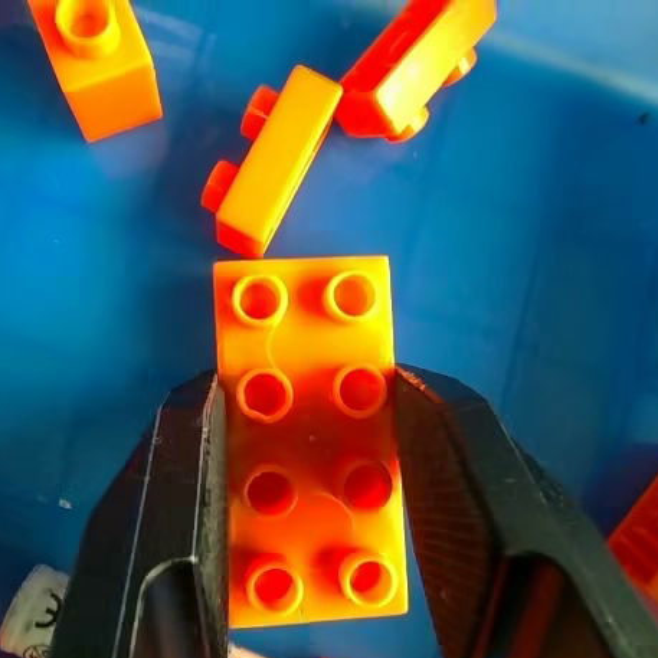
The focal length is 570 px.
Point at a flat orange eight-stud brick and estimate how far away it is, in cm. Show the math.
Pixel: (308, 458)
Opposite edges: (301, 258), (319, 620)
Span in the image = √((319 - 301)² + (620 - 258)²) = 362 px
Real span ≈ 5.9 cm
Depth = focal length × real span / span in the image = 570 × 5.9 / 362 = 9.3 cm
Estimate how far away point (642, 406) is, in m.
0.114
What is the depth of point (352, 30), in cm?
11.5
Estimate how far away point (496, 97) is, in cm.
11.6
